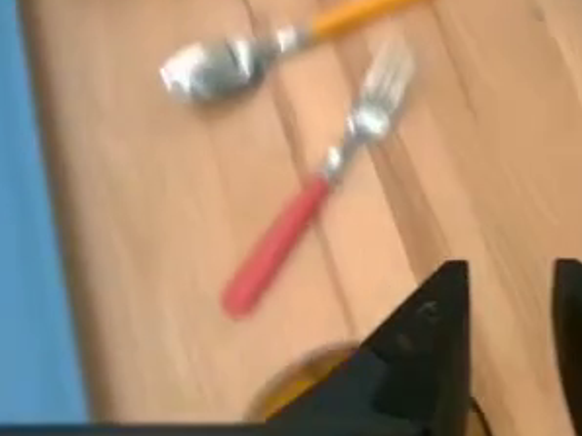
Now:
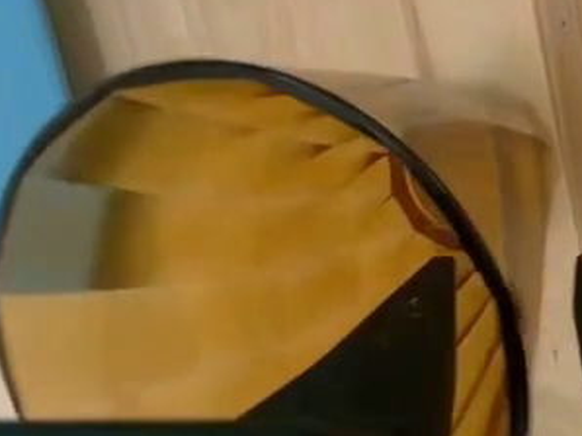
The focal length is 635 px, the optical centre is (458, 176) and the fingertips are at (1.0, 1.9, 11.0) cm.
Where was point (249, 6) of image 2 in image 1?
[236, 346]
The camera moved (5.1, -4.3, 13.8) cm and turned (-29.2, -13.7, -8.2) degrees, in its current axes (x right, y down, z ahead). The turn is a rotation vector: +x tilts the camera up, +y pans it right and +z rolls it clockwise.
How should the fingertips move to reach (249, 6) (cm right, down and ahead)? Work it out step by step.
In image 1: (236, 346)
Lens distortion: small
Corrected for the turn = (236, 346) rotated by (29.2, 13.7, 8.2) degrees = (400, -7)
Parallax in x = 400 − 249 = 151 px
Pixels from centre = 400 − 458 = -58 px
Depth = (focal length × move right − pixels from centre × move ahead) ÷ parallax = (635 × 5.1 − (-58) × 13.8) ÷ 151 = (3238.5 − (-800.4)) ÷ 151 = 4038.9 ÷ 151 = 26.7 cm
Right of the camera = (x − centre x) × depth ÷ focal length = (249 − 458) × 26.7 ÷ 635 = -8.8 cm
Down from the camera = (y − centre y) × depth ÷ focal length = (6 − 176) × 26.7 ÷ 635 = -7.1 cm
From the fingertips = (right, down, depth) − fingertips = (-8.8, -7.1, 26.7) − (1.0, 1.9, 11.0) = (-9.8, -9.0, 15.7) cm
Between the fingers? no
